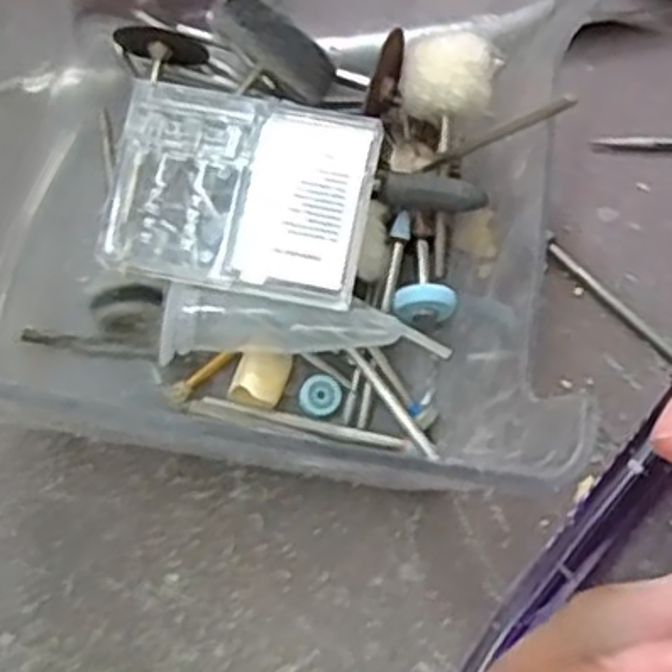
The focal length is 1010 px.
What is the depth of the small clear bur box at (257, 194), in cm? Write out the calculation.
Opposite edges: (112, 174), (365, 218)
Actual size ≈ 4.5 cm
Apparent size = sqrt((365 - 112)^2 + (218 - 174)^2) = 257 px
Depth = focal length * actual size / apparent size = 1010 * 4.5 / 257 = 17.7 cm
